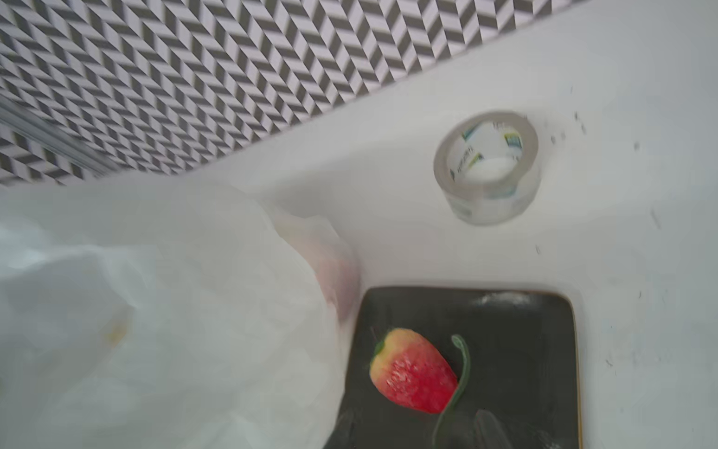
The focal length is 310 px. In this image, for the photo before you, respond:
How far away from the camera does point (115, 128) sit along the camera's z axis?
2.182 ft

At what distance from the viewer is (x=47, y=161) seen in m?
0.70

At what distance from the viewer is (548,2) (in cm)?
40.1

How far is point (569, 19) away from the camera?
0.38 metres

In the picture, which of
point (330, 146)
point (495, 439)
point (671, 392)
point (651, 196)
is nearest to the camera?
point (495, 439)

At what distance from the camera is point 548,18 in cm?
39.6

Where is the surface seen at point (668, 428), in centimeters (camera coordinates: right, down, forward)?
(20.2, 12.5, 17.7)

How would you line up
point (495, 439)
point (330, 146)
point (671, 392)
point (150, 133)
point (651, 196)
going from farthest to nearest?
point (150, 133), point (330, 146), point (651, 196), point (671, 392), point (495, 439)

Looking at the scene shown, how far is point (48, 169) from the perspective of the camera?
2.319 feet

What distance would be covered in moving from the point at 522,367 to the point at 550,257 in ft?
0.31

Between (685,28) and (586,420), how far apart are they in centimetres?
37.2

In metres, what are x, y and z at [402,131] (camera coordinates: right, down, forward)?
(0.062, -0.118, 0.429)

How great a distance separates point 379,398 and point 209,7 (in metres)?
0.53

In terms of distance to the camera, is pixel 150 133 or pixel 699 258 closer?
pixel 699 258

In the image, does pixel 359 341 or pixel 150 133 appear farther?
pixel 150 133

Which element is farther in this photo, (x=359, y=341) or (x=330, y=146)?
(x=330, y=146)

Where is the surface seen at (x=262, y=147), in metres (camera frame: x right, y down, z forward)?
(-0.168, -0.128, 0.590)

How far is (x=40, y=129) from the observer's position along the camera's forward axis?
0.67m

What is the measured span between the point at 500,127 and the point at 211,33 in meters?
0.45

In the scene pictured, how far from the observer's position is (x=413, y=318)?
0.943ft

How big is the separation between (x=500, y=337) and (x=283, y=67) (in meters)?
0.50

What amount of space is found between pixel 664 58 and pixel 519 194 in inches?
7.96

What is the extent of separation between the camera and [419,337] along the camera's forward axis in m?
0.26
